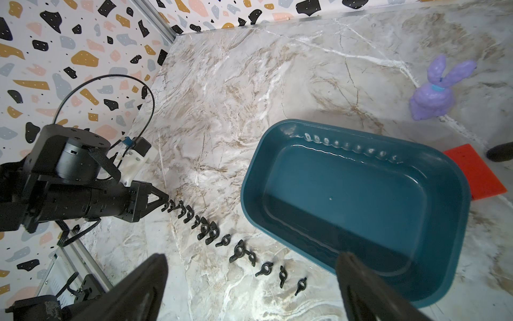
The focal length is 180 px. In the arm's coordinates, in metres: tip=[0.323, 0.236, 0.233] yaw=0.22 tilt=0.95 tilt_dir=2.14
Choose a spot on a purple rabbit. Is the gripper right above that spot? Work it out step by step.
Purple rabbit: at (431, 102)
Spot straight below the gripper: (307, 251)
Gap right in the image ≈ 0.171 m
Gap up in the image ≈ 0.165 m
Image right, in the arm's axes = (cos(yaw), sin(yaw)) = (cos(0.22), sin(0.22)) = (0.976, 0.218)
Image up, in the arm's axes = (-sin(yaw), cos(yaw)) = (-0.218, 0.976)
Move = gap right × image right + gap up × image up = 0.171 × (0.976, 0.218) + 0.165 × (-0.218, 0.976) = (0.131, 0.198) m
Goal = tip + move = (0.323, 0.236) + (0.131, 0.198) = (0.454, 0.434) m
Length of the move = √(0.131² + 0.198²) = 0.237 m
Lined up (within 0.02 m)? 0.237 ≥ 0.02, so no
